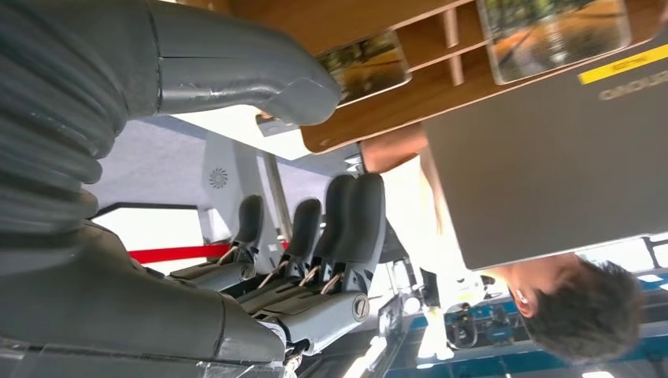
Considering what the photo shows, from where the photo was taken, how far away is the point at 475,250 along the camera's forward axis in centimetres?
23.5

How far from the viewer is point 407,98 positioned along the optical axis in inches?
5.88

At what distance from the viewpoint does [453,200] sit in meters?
0.245

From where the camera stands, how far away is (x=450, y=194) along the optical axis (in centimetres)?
24.6

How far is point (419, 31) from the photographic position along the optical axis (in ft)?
0.422
